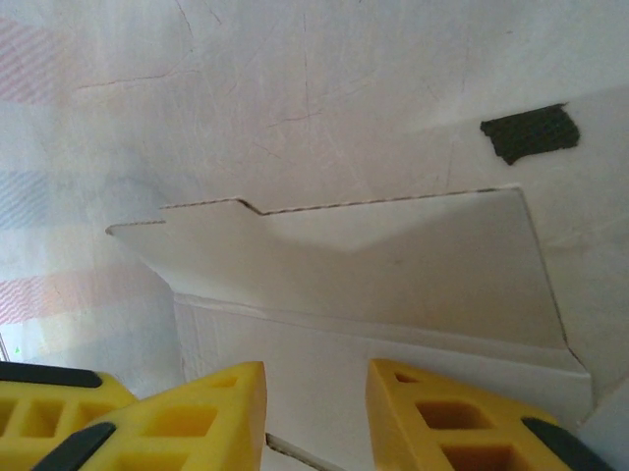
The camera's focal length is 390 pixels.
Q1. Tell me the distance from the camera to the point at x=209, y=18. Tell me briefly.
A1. The depth of the point at x=209, y=18 is 127 mm.

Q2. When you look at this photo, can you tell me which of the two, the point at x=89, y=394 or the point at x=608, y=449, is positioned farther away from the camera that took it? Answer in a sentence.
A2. Of the point at x=89, y=394 and the point at x=608, y=449, the one with the larger depth is the point at x=89, y=394.

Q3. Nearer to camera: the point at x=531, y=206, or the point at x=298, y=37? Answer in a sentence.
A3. From the camera's viewpoint, the closer of the point at x=531, y=206 and the point at x=298, y=37 is the point at x=531, y=206.

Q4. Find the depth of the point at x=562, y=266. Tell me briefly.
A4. The camera depth at the point at x=562, y=266 is 68 mm.

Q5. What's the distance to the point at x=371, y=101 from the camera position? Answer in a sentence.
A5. The range from the camera to the point at x=371, y=101 is 90 mm.

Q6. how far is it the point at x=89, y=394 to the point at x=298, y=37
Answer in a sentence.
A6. The direct distance between the point at x=89, y=394 and the point at x=298, y=37 works out to 115 mm.

